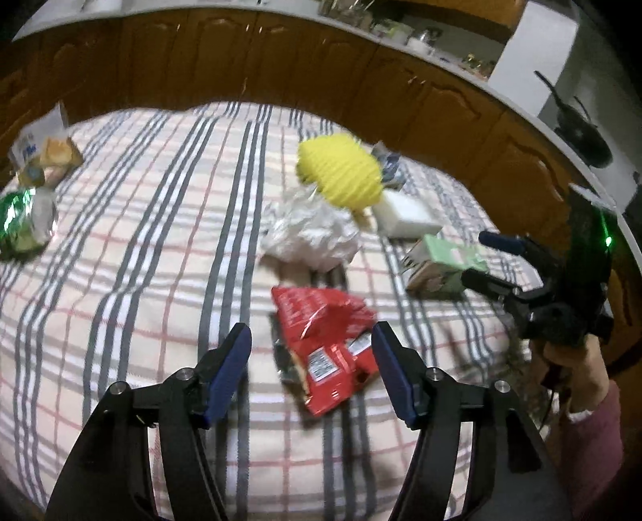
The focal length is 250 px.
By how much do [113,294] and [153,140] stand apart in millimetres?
224

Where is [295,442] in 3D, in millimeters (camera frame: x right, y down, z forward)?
(-8, 107, 120)

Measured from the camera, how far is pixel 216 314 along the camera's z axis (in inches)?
6.04

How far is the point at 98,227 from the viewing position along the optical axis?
0.529 ft

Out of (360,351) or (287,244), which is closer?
(360,351)

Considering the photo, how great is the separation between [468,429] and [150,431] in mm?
237

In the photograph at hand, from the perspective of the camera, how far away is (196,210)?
0.670ft

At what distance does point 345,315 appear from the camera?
0.145 metres

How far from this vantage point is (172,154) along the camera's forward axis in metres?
0.241

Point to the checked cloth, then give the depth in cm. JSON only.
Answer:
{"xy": [141, 241], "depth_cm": 16.9}

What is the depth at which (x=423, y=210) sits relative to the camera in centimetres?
26.1

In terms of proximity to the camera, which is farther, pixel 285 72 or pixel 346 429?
pixel 285 72

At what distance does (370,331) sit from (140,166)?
0.284 m

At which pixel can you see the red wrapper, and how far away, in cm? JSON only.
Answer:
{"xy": [325, 349], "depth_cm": 13.8}

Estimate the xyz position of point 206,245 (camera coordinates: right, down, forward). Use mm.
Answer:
(-82, -15, 186)

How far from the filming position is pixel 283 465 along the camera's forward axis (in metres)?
0.110

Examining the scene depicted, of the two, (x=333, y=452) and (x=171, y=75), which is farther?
(x=171, y=75)

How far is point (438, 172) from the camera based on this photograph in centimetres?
42.7

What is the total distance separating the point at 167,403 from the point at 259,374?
87mm
